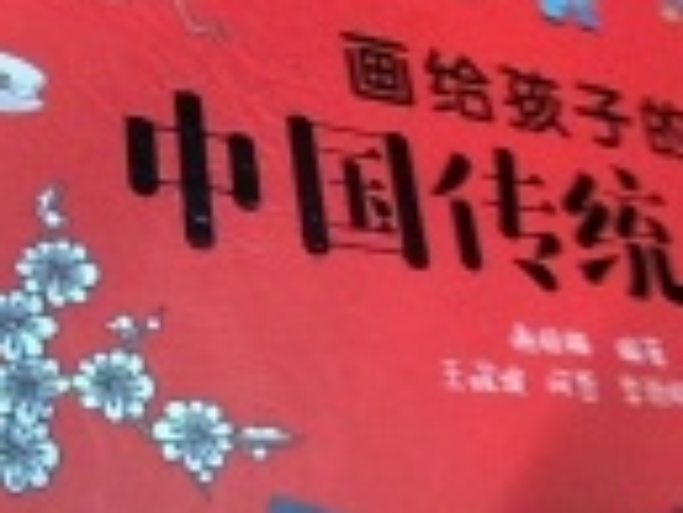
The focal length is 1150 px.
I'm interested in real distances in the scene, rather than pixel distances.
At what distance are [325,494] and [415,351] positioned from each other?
0.061 ft

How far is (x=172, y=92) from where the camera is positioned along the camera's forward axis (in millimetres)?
113

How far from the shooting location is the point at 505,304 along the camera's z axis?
0.123 metres

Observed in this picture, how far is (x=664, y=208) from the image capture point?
0.147m

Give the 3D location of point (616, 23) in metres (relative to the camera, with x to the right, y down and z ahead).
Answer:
(0.037, -0.032, 0.165)

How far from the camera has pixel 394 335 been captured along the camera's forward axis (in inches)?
4.40

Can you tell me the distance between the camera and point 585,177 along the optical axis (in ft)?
0.467

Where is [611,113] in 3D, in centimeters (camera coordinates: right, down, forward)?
(3.4, -1.8, 15.2)

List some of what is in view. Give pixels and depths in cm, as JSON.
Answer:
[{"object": "cover", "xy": [352, 293], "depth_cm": 11.2}]

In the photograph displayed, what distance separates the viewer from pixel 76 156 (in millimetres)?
103

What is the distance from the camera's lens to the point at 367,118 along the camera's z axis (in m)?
0.127

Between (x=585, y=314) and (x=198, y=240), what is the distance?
0.046m

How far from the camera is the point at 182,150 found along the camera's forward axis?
0.359 feet

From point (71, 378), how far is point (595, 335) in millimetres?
60
